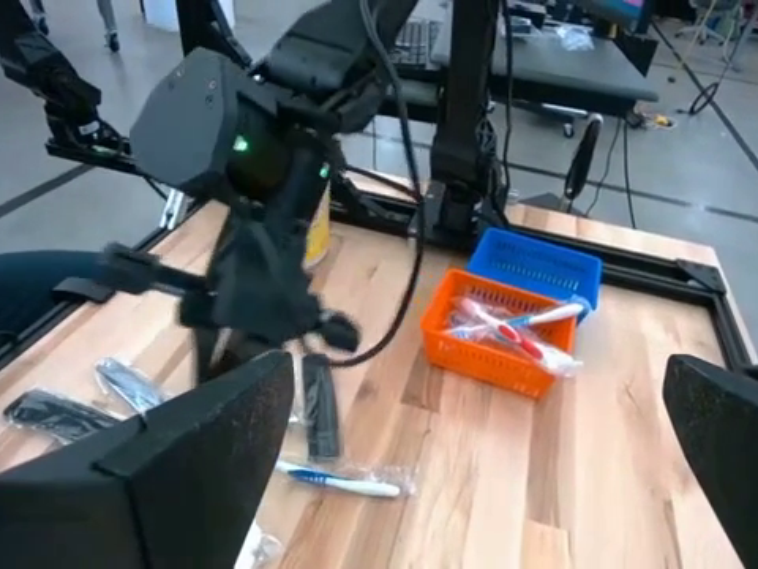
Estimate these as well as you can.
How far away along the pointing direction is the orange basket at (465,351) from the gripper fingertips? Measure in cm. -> approximately 37cm
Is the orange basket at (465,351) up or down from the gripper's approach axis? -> down
